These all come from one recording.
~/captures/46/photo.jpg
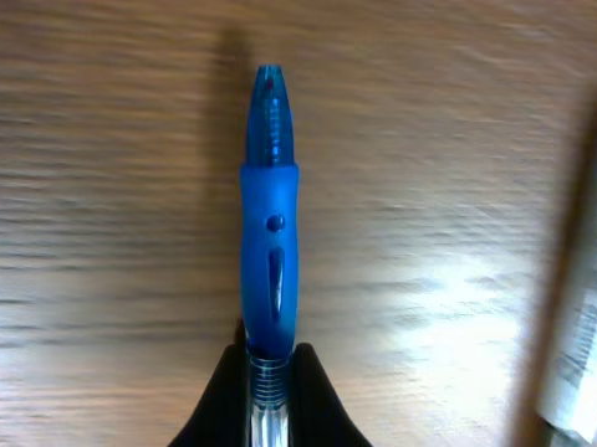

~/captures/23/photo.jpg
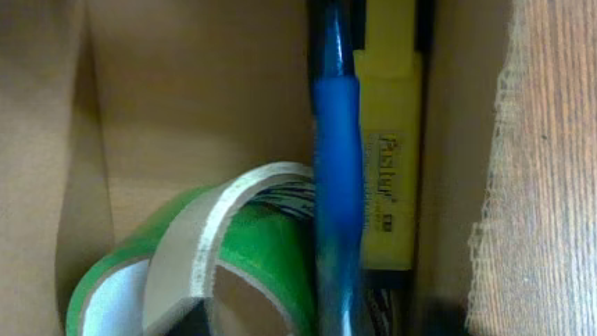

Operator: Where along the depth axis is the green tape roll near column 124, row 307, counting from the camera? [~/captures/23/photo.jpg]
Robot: About 16.5 centimetres from the camera.
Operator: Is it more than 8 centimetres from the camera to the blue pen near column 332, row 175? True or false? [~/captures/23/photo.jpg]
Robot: True
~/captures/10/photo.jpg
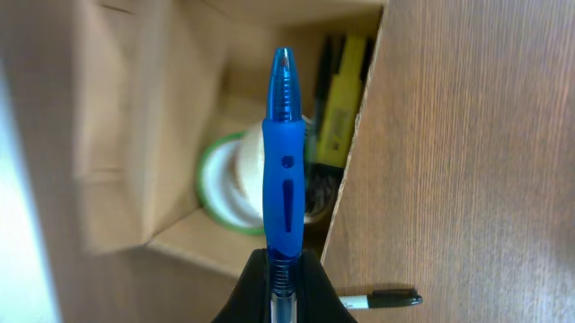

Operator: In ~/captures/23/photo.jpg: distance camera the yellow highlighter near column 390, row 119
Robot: It's 14.6 centimetres away.
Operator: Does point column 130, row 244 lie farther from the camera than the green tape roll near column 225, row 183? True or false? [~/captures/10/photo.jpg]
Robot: True
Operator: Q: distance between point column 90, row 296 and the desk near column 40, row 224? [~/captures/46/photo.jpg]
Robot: I'd say 1.9 centimetres.
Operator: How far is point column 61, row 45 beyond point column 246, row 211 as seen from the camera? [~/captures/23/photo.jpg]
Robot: 2.3 centimetres.
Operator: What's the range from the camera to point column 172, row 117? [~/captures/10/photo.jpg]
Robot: About 23.9 centimetres.
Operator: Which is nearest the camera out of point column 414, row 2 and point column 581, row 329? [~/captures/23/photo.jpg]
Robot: Point column 414, row 2 is in front.
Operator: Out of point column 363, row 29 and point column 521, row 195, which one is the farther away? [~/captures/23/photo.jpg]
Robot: Looks like point column 521, row 195.
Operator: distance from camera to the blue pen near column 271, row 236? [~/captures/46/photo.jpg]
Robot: 7.7 centimetres from the camera.
